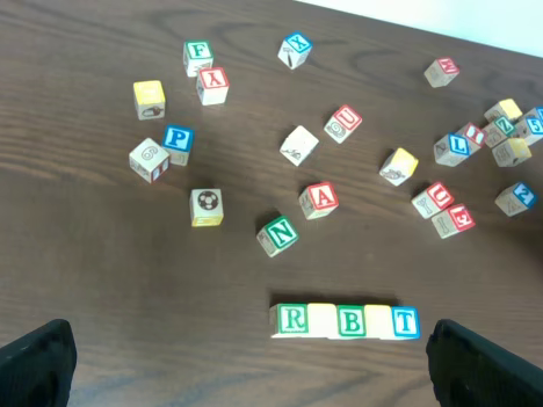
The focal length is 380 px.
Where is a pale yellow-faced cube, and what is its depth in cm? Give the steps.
Location: (399, 167)
Edge pixels: (389, 181), (409, 153)
Span in pixels = √((409 - 389)² + (181 - 153)²) = 34 px
Actual span ≈ 4.2 cm
Distance = focal length · actual span / span in pixels = 380 · 4.2 / 34 = 46.9 cm
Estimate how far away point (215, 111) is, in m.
0.468
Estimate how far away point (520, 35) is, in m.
0.642
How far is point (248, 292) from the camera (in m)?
0.390
